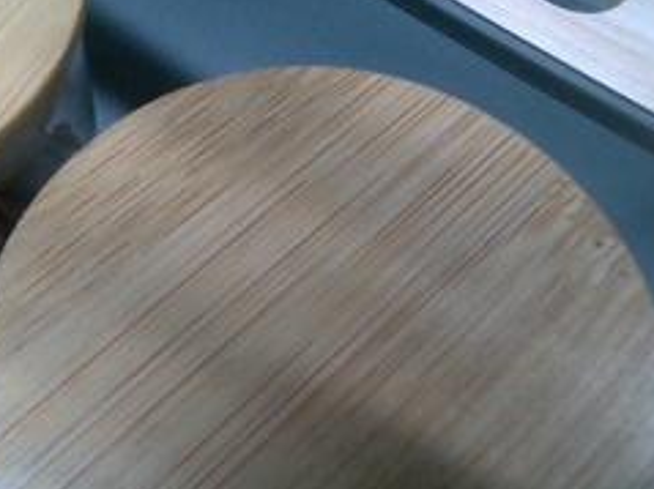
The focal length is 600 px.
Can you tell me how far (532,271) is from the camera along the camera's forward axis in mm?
59

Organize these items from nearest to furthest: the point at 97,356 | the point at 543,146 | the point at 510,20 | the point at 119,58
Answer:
the point at 97,356, the point at 119,58, the point at 543,146, the point at 510,20

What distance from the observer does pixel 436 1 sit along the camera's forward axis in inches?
7.78

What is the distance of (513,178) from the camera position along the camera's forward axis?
63mm

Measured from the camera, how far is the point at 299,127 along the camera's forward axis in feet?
0.200

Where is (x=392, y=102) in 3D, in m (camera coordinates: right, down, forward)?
(0.006, -0.015, 0.064)

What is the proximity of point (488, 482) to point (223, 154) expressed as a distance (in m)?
0.038

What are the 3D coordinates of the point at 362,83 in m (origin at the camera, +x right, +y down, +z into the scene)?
(0.003, -0.017, 0.064)

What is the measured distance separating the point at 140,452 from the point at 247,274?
0.060 feet

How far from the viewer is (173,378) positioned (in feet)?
0.163

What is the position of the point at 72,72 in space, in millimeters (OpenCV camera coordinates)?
(-32, -22, 72)

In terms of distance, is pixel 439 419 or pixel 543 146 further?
pixel 543 146

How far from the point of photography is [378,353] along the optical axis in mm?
53

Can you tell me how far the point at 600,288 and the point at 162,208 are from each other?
0.041 meters

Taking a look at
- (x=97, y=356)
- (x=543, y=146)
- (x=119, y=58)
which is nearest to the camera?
(x=97, y=356)

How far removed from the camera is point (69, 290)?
0.051 m

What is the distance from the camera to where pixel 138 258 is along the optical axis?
0.174 feet

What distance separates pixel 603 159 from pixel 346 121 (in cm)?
15.5

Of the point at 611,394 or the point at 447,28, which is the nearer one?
the point at 611,394

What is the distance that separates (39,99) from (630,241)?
170 millimetres

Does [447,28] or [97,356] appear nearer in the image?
[97,356]

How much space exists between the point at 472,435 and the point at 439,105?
3.3 cm

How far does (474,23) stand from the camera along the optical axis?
197mm
